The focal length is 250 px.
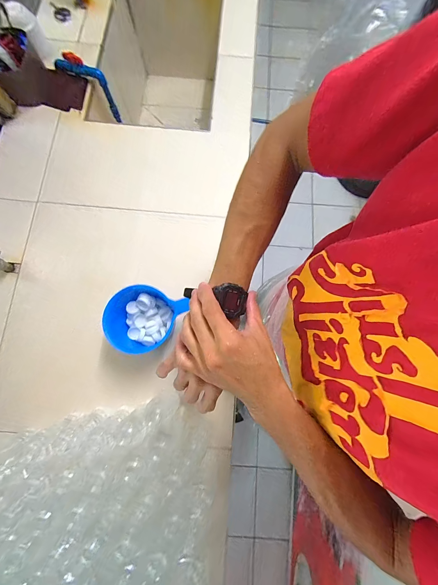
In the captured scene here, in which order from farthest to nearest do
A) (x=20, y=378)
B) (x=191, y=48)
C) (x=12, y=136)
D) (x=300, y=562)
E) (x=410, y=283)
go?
(x=191, y=48), (x=300, y=562), (x=12, y=136), (x=20, y=378), (x=410, y=283)

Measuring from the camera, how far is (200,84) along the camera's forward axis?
1.335 meters

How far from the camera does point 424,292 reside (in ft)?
0.598

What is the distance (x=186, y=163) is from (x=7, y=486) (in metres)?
0.945

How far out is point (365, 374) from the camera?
237 millimetres

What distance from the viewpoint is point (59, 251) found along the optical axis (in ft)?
2.573

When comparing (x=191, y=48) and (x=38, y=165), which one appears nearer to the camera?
(x=38, y=165)

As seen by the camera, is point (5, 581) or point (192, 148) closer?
point (5, 581)

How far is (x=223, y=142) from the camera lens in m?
0.850

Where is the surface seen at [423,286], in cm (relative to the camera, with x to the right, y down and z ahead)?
(14.6, -0.4, 18.2)

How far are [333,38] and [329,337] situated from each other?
1.570 m

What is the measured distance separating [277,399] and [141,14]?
1621 millimetres

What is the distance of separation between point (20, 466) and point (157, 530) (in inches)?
10.69

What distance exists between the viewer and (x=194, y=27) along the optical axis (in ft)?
3.729

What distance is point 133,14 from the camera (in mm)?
1115

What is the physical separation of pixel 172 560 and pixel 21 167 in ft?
3.736

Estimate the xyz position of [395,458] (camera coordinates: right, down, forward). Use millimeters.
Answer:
(142, 134, 206)

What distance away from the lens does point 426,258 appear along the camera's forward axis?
17.6 cm

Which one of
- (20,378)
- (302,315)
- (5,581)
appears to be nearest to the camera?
(302,315)

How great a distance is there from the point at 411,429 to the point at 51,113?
3.821 ft

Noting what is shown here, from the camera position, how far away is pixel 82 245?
0.821 meters

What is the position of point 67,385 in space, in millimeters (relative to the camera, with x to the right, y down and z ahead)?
(-452, 276, 762)

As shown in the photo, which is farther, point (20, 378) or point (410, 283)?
point (20, 378)
